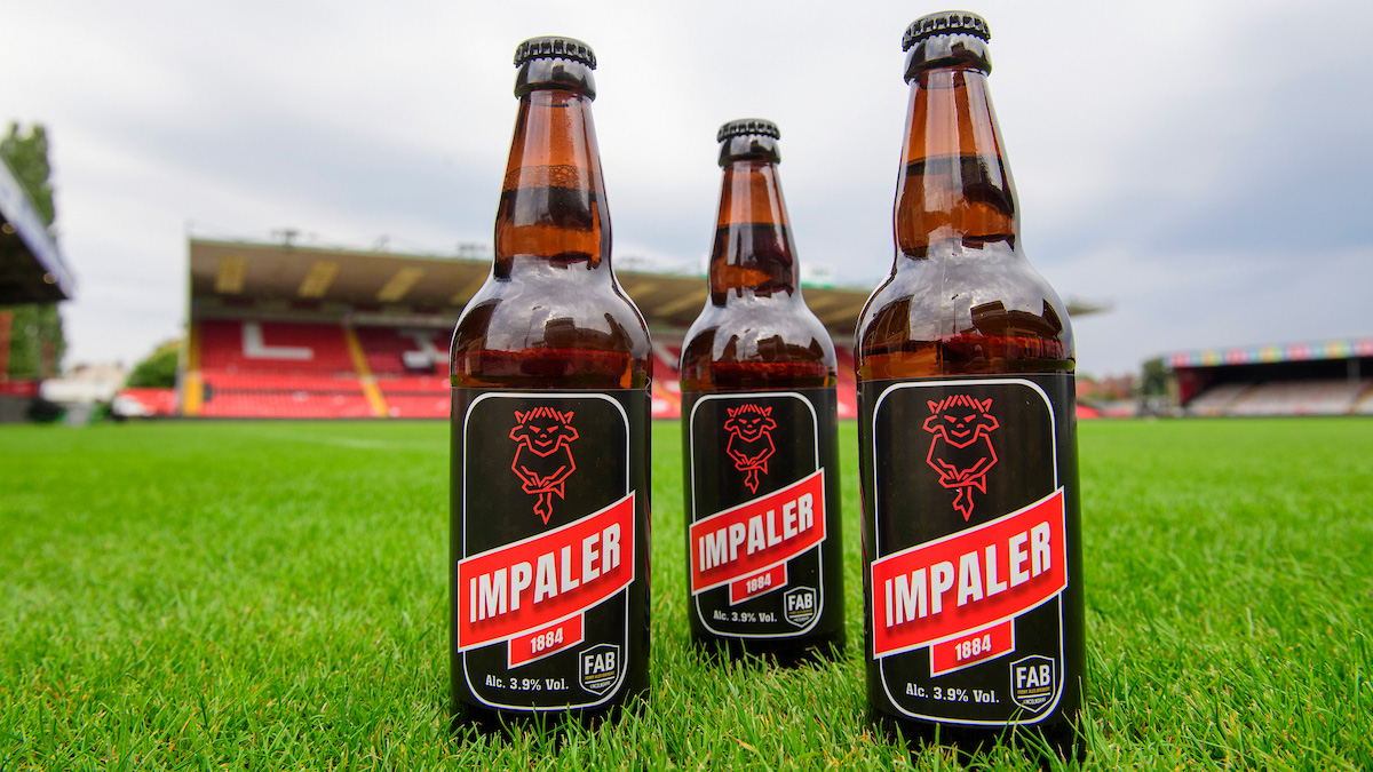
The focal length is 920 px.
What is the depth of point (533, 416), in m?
0.32
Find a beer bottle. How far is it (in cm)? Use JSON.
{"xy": [966, 436], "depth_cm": 31.3}
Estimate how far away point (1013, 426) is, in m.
0.31
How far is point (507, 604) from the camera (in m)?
0.32
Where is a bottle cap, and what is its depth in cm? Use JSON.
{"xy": [945, 26], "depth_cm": 32.1}
